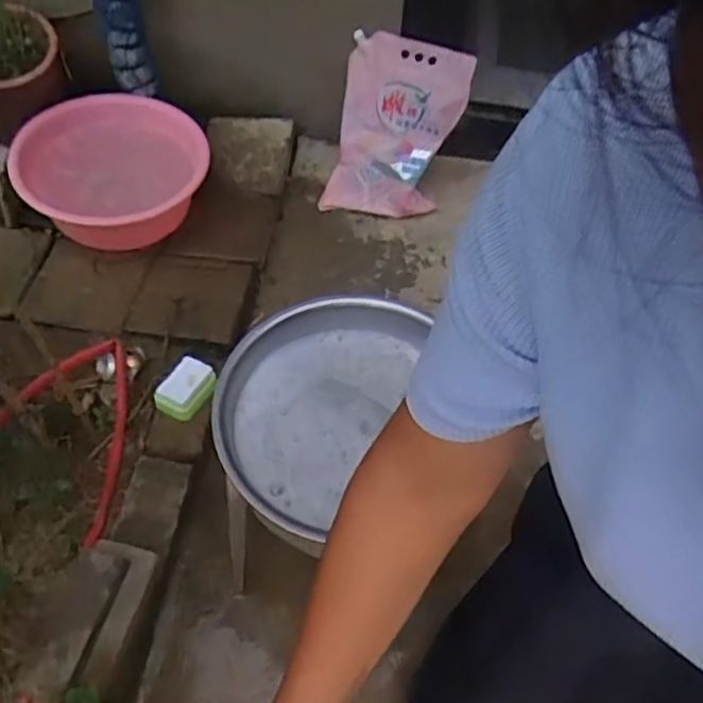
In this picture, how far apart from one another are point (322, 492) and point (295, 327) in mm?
239

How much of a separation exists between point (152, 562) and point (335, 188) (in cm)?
107.4

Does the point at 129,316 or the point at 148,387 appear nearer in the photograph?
the point at 148,387

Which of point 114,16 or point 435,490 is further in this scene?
point 114,16

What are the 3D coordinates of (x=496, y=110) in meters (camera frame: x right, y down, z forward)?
(0.431, -0.715, 2.029)

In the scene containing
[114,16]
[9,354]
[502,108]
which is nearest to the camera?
[9,354]

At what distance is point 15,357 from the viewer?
1.50 metres

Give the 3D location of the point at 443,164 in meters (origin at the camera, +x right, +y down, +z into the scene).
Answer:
(0.252, -0.514, 1.871)

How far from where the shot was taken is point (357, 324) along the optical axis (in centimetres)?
100.2

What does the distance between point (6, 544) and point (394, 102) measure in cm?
128.6

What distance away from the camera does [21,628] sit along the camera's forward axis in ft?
3.66

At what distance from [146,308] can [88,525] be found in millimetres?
600

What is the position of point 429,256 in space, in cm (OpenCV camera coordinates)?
(20.0, -24.3, 174.5)

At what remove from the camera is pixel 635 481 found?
0.33 meters

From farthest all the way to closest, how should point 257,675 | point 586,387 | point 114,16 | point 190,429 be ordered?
point 114,16 > point 190,429 > point 257,675 > point 586,387

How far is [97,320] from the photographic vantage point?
1.61 metres

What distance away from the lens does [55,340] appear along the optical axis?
154.3 cm

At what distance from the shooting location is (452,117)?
69.57 inches

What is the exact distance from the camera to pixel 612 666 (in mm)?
816

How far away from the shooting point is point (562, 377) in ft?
1.07

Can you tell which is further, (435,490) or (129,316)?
(129,316)

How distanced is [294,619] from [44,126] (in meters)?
1.30

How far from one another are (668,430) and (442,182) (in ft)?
5.40
